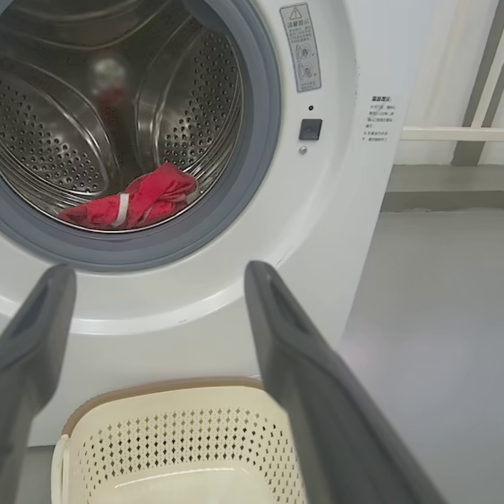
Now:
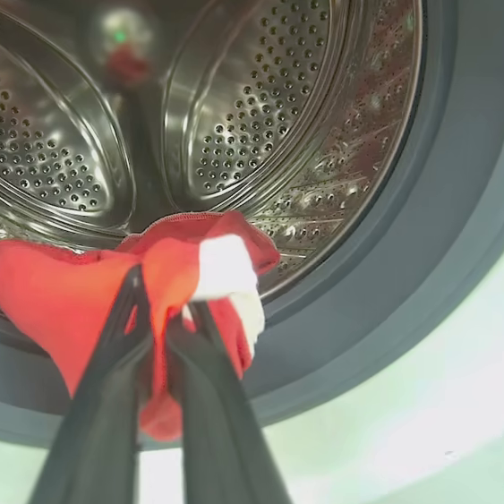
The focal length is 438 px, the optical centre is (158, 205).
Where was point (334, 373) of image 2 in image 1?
[214, 220]
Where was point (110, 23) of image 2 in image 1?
[99, 68]
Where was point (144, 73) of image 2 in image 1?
[122, 97]
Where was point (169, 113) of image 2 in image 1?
[140, 121]
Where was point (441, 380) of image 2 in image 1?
[268, 223]
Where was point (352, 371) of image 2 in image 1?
[222, 218]
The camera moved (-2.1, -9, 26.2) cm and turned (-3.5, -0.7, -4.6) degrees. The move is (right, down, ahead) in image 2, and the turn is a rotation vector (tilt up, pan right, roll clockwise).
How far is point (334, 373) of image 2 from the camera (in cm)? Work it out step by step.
Match in image 1: (214, 220)
Lens distortion: small
With the camera's turn undone = (214, 220) rotated by (3.5, 0.7, 4.6) degrees = (219, 198)
Parallax in y = 198 − 373 = -175 px
Pixels from centre = 198 − 205 = -7 px
Depth = (focal length × move down − pixels from centre × move ahead) ÷ parallax = (438 × (-9) − (-7) × 26.2) ÷ (-175) = (-3942 − (-183.4)) ÷ (-175) = -3758.6 ÷ (-175) = 21.5 cm
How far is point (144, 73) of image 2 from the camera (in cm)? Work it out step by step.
Match in image 1: (122, 97)
Lens distortion: small
With the camera's turn undone = (122, 97) rotated by (3.5, 0.7, 4.6) degrees = (137, 66)
Parallax in x = 137 − 144 = -7 px, too small to triangulate
Depth by eye ≈ 48.9 cm
